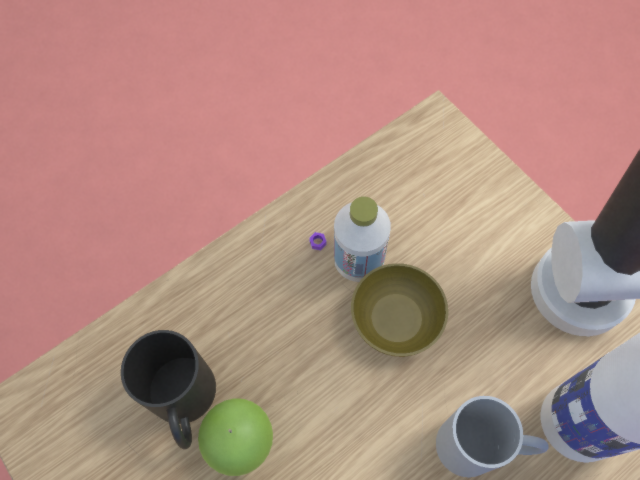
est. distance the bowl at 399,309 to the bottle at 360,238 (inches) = 5
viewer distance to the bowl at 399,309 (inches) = 31
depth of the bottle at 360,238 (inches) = 28
